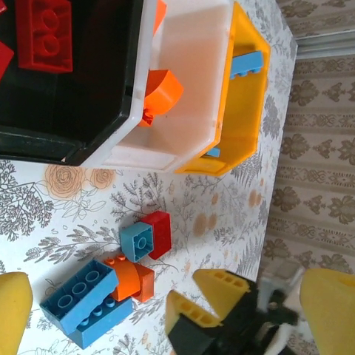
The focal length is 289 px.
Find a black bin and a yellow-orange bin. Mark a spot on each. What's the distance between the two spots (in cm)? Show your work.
Black bin: pixel (32, 142), depth ≈ 18.1 cm
Yellow-orange bin: pixel (243, 126), depth ≈ 38.2 cm
Gap across the image ≈ 19.6 cm
Depth gap = 38.2 - 18.1 = 20.1 cm
Distance = √(gap across the image² + depth gap²) = √(19.6² + 20.1²) = 28.1 cm
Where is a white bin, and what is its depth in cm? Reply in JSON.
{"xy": [195, 141], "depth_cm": 29.0}
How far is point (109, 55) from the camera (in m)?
0.194
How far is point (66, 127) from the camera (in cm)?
21.9
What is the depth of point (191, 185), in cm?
41.7
